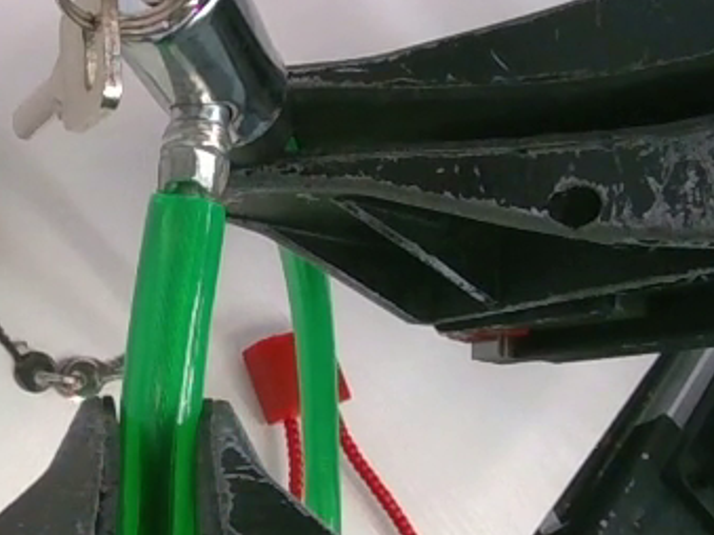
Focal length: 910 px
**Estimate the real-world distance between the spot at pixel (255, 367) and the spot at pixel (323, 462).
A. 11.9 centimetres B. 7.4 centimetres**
A. 11.9 centimetres

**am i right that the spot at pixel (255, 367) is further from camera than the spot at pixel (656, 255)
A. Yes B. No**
A. Yes

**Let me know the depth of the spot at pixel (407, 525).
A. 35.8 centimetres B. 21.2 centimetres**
A. 35.8 centimetres

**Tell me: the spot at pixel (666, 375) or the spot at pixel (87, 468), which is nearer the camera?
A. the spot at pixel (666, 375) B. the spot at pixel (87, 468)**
B. the spot at pixel (87, 468)

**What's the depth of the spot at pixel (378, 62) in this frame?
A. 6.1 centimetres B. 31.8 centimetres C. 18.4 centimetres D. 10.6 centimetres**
C. 18.4 centimetres

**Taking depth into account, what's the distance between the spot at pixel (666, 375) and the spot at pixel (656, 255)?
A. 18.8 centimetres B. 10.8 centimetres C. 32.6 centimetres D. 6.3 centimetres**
C. 32.6 centimetres

